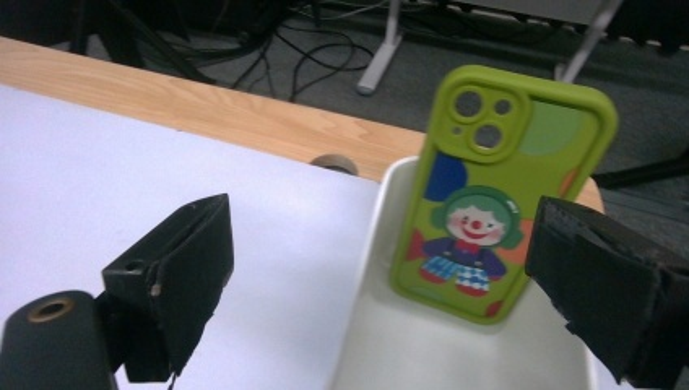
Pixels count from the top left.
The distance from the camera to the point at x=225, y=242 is 9 centimeters.
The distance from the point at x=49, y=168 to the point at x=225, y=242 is 32 centimeters.
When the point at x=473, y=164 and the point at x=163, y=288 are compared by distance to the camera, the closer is the point at x=163, y=288.
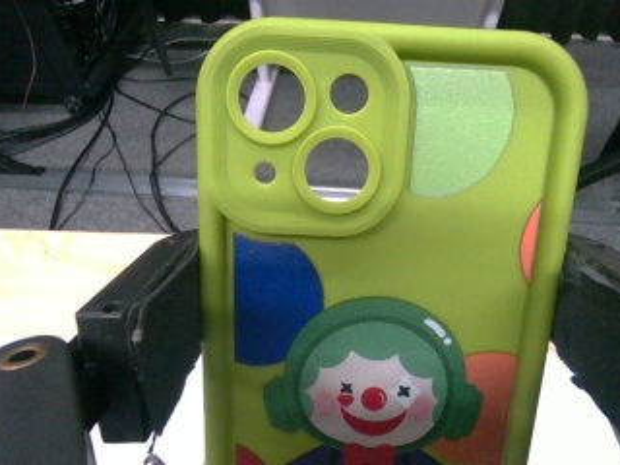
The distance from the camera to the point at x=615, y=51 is 173 centimeters.
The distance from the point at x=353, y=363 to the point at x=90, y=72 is 167 centimeters.
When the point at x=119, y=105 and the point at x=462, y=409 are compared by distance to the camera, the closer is the point at x=462, y=409.
